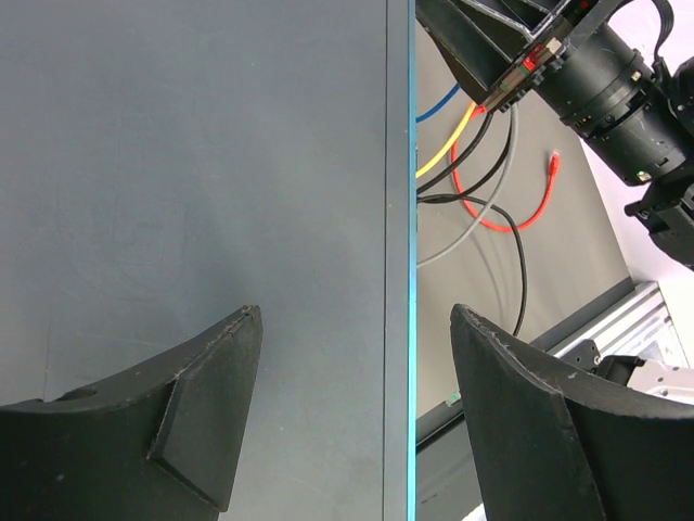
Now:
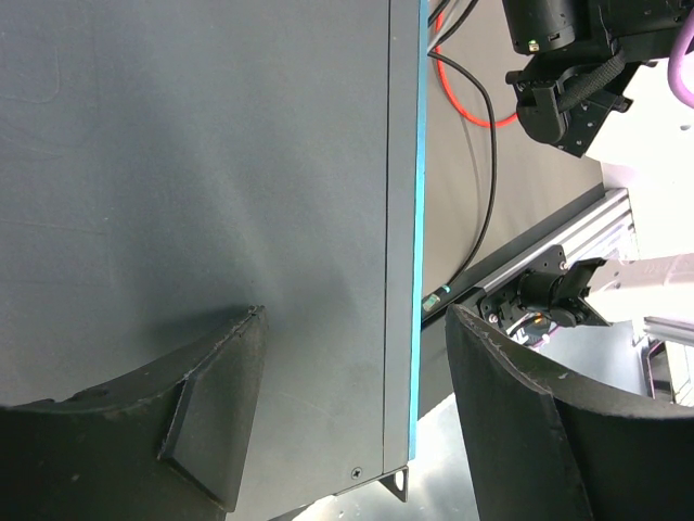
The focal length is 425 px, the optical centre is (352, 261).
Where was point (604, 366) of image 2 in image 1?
hidden
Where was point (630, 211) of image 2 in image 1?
[664, 303]
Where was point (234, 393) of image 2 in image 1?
on the gripper
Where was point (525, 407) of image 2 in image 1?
on the gripper
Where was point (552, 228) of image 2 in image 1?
[581, 323]
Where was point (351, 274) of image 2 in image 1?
[358, 377]
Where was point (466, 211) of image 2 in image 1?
[491, 308]
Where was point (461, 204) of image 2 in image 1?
[485, 302]
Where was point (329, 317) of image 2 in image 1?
[339, 412]
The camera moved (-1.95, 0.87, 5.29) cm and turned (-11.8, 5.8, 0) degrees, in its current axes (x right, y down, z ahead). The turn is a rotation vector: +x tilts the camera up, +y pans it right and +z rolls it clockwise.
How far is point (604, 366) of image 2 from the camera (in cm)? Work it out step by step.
In image 1: hidden, so can't triangulate
Depth ≈ 81.2 cm
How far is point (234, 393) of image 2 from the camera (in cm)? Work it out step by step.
In image 1: it moves with the camera, so can't triangulate
Depth ≈ 11.1 cm
